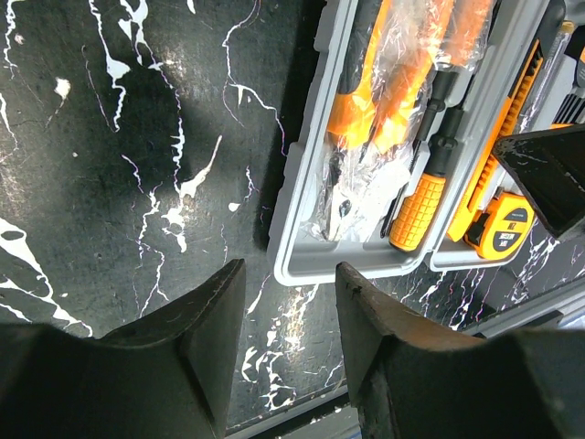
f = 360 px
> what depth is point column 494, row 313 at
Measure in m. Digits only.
0.423
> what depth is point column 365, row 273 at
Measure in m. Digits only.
0.231
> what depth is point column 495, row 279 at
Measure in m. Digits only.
0.381
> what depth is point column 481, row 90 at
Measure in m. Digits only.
0.210
